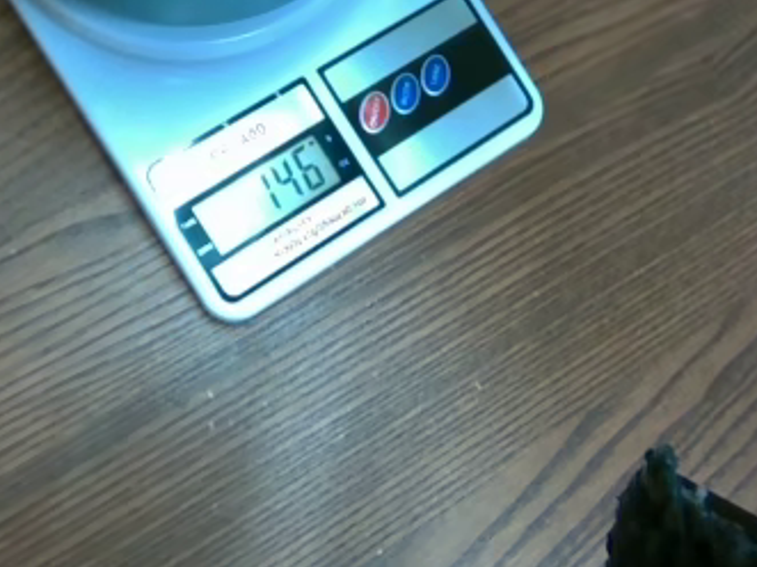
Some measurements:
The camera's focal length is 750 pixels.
Distance the end effector must still advance to come level with the scale at (115, 99)?
1) 7.3 inches
2) 4.7 inches
1
Can you see if the scale at (115, 99) is left of the fingertips?
1) No
2) Yes
2
